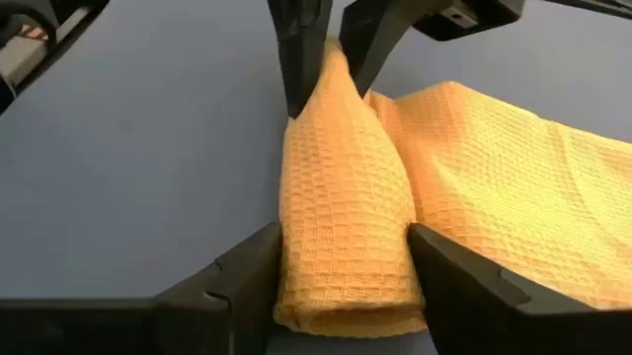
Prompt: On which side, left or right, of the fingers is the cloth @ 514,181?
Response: Right.

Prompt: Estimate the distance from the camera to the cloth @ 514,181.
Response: 6.4 in.

